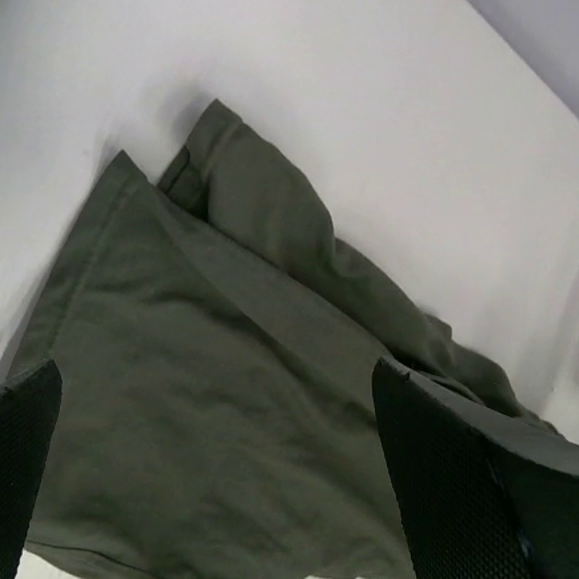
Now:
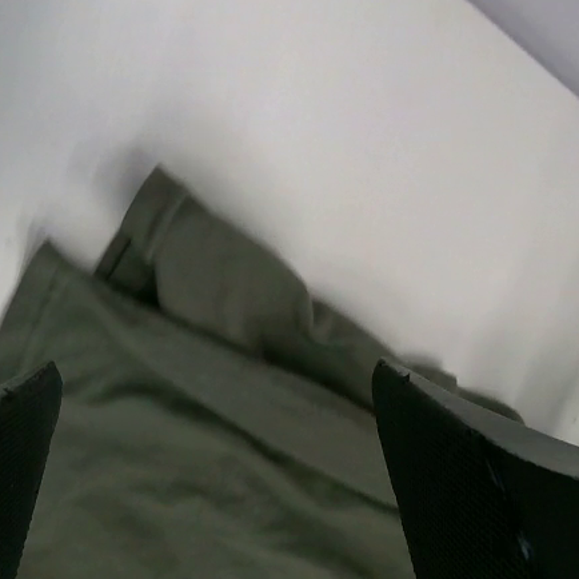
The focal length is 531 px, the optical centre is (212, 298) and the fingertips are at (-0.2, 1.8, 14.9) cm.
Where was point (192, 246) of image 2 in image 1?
[243, 166]
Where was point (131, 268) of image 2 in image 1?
[186, 186]
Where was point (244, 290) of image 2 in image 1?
[281, 212]
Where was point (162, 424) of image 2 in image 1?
[202, 332]
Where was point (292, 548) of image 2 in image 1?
[307, 466]
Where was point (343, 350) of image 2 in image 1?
[359, 282]
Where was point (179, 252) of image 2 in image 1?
[230, 173]
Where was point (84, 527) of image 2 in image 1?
[130, 419]
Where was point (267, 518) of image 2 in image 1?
[286, 433]
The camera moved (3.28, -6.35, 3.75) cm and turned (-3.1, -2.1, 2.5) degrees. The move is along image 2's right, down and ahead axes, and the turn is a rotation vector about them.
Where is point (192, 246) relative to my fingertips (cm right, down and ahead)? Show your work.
In image 1: (243, 166)
Lens distortion: small
Corrected for the turn = (243, 166) rotated by (3.1, 2.1, -2.5) degrees = (257, 133)
Disparity in y = 133 - 246 = -113 px
Pixels from centre = 133 - 298 = -165 px
Depth = (focal length · move down - pixels from centre · move ahead) / disparity = (531 · (-6.35) - (-165) · 3.75) / (-113) = (-3371.85 - (-618.75)) / (-113) = -2753.1 / (-113) = 24.4 cm
Right of the camera = (x - centre x) · depth / focal length = (192 - 212) · 24.4 / 531 = -0.9 cm
Down from the camera = (y - centre y) · depth / focal length = (246 - 298) · 24.4 / 531 = -2.4 cm
From the fingertips = (right, down, depth) - fingertips = (-0.9, -2.4, 24.4) - (-0.2, 1.8, 14.9) = (-0.7, -4.2, 9.5) cm
Between the fingers? no
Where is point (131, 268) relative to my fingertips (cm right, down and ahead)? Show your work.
In image 1: (186, 186)
Lens distortion: small
Corrected for the turn = (186, 186) rotated by (3.1, 2.1, -2.5) degrees = (200, 157)
Disparity in y = 157 - 268 = -111 px
Pixels from centre = 157 - 298 = -141 px
Depth = (focal length · move down - pixels from centre · move ahead) / disparity = (531 · (-6.35) - (-141) · 3.75) / (-111) = (-3371.85 - (-528.75)) / (-111) = -2843.1 / (-111) = 25.6 cm
Right of the camera = (x - centre x) · depth / focal length = (131 - 212) · 25.6 / 531 = -3.9 cm
Down from the camera = (y - centre y) · depth / focal length = (268 - 298) · 25.6 / 531 = -1.4 cm
From the fingertips = (right, down, depth) - fingertips = (-3.9, -1.4, 25.6) - (-0.2, 1.8, 14.9) = (-3.7, -3.2, 10.7) cm
Between the fingers? no
